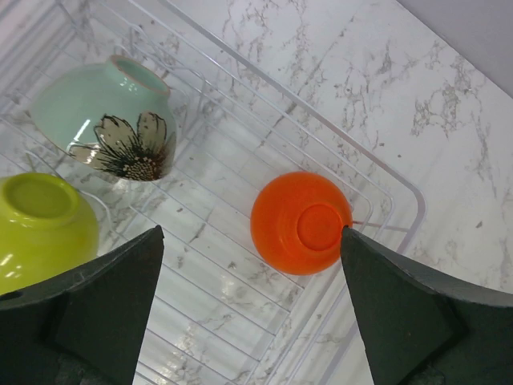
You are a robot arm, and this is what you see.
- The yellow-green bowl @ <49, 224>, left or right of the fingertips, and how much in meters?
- 0.145 m left
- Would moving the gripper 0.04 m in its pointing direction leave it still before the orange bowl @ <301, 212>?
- yes
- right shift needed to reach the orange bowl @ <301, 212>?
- yes
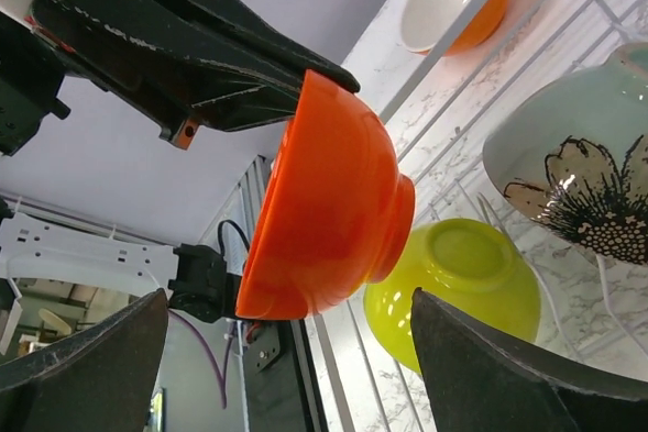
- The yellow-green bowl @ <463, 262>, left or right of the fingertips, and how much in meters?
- 0.098 m right
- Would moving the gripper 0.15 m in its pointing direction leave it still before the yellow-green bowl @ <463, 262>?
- no
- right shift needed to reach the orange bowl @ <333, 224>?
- yes
